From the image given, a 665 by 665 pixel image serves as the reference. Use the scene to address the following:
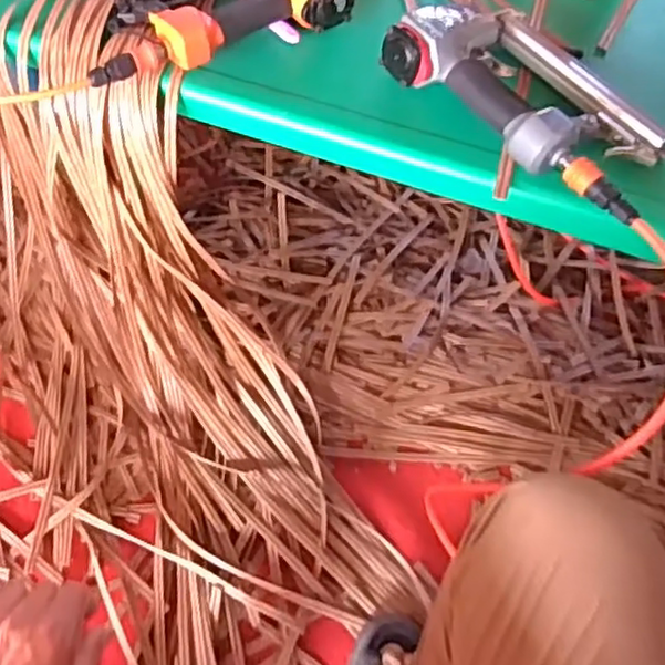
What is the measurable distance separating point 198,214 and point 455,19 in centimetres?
65.9

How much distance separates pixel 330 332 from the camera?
1.107m

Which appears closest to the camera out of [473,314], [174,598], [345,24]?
[345,24]

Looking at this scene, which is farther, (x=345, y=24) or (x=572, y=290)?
(x=572, y=290)

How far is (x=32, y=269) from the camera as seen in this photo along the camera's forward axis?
1101 mm

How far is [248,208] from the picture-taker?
1202 millimetres

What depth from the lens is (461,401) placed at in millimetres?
1092

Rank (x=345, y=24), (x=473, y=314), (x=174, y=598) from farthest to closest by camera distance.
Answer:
(x=473, y=314) → (x=174, y=598) → (x=345, y=24)

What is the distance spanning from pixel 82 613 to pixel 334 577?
1.762 ft

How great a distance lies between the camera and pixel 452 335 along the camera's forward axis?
1107 millimetres

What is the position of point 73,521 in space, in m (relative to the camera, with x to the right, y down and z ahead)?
(-0.339, 0.233, 0.946)

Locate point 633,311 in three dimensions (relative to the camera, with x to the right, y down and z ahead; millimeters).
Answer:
(456, -49, 1208)

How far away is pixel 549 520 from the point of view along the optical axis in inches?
22.54

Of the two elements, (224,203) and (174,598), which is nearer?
(174,598)

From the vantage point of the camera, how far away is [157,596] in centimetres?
93.3

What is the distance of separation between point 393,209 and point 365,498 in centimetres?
49.4

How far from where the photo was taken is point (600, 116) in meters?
0.674

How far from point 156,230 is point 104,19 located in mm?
245

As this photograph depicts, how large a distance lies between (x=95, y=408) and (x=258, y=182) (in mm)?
482

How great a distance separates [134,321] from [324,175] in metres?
0.525

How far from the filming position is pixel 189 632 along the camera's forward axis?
0.915 m

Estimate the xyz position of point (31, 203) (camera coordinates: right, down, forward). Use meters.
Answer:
(-0.440, -0.190, 0.985)
